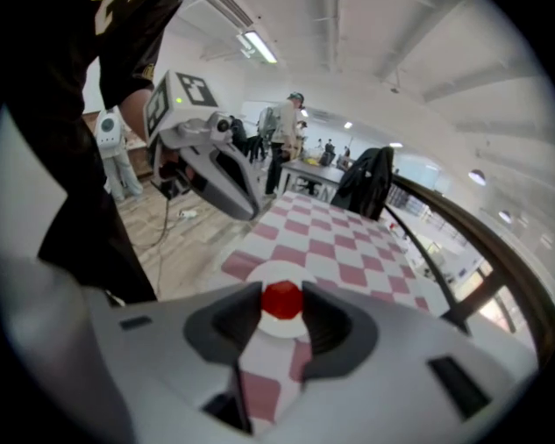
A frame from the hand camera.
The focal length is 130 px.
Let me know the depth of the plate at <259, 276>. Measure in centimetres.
25 centimetres
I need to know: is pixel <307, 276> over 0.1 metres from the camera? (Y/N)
Y
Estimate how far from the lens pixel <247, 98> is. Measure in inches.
135 inches
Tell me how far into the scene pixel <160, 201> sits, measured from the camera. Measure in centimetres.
157 centimetres
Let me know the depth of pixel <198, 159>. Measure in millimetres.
121 millimetres
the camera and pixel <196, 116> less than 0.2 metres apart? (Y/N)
Y
